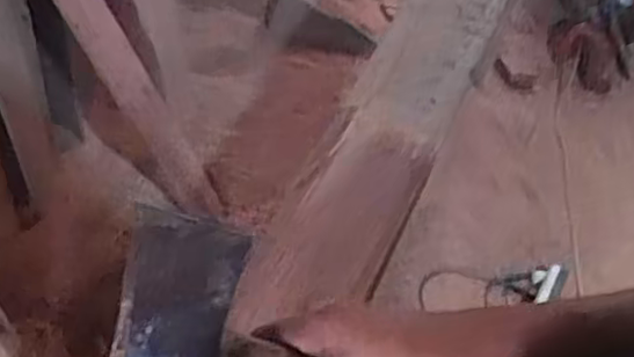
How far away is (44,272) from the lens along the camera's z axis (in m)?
1.314

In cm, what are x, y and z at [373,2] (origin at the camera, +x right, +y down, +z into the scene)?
(14.6, -49.3, 235.7)

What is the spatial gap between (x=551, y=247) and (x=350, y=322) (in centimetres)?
158.1

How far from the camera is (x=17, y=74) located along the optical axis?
56.07 inches

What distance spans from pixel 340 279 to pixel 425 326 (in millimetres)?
417

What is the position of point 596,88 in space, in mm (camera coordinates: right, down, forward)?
(661, -209, 2101)

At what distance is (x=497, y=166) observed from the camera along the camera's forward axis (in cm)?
197.5

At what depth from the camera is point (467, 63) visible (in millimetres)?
1044

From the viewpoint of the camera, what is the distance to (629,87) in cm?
210.2

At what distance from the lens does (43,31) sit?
136.0 cm

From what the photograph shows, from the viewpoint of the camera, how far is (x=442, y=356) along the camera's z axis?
1.476 ft

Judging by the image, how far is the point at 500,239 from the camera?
1912 mm

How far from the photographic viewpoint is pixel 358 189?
845mm

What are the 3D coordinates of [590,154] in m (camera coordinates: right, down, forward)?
(0.625, -0.046, 2.005)
